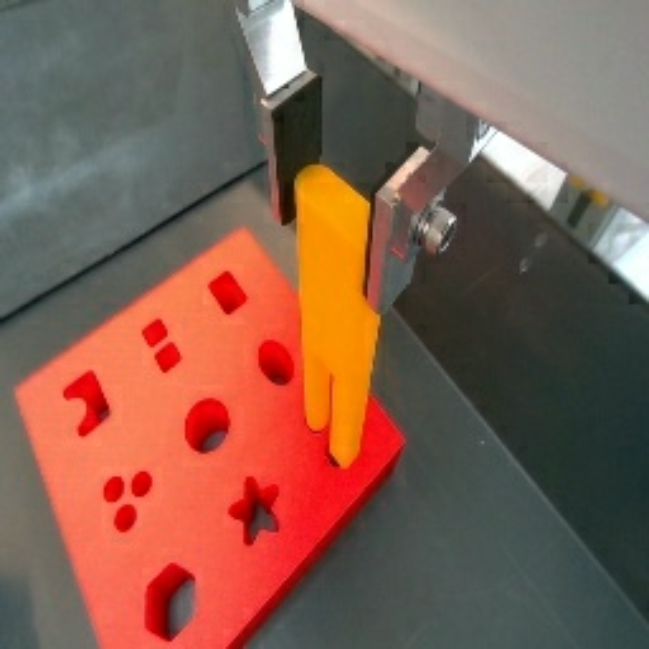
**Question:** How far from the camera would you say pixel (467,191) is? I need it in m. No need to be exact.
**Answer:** It's about 0.33 m away.

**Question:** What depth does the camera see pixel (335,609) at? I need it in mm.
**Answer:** Looks like 303 mm.

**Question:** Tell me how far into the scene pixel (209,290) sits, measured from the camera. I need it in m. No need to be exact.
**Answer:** It's about 0.37 m away.

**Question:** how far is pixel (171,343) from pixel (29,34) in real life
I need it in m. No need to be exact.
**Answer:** approx 0.30 m

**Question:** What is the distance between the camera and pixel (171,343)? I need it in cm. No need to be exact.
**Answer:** Roughly 35 cm from the viewpoint.

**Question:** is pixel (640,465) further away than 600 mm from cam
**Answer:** nope

